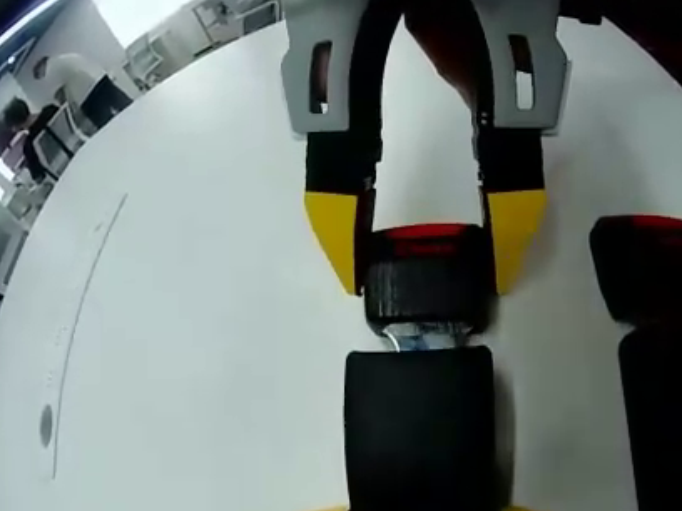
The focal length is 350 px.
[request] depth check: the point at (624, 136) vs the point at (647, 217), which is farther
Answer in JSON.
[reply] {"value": "point at (624, 136)"}
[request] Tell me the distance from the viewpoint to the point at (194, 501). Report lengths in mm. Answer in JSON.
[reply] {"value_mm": 139}
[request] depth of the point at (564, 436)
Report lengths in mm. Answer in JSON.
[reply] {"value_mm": 100}
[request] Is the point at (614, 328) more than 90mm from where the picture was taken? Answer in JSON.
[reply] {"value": true}
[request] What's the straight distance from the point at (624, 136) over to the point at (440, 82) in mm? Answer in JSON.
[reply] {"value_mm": 141}
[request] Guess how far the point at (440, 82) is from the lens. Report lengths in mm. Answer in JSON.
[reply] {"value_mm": 250}
